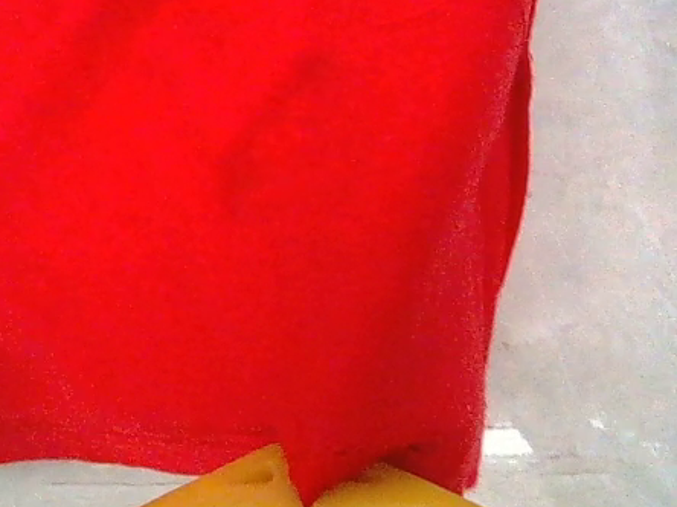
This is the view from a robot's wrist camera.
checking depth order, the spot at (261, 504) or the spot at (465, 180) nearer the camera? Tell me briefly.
The spot at (261, 504) is closer to the camera.

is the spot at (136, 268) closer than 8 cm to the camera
Nope

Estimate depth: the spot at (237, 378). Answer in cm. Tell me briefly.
Maybe 20.0 cm.

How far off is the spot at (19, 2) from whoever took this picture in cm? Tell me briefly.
The camera is 20.4 cm from the spot at (19, 2).

